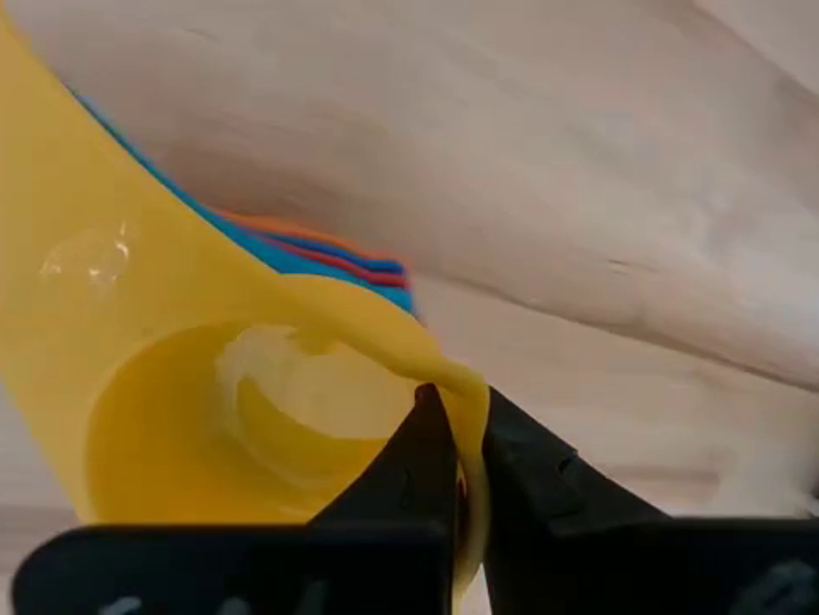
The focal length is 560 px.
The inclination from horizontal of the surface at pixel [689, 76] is 0°.
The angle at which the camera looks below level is 59°.
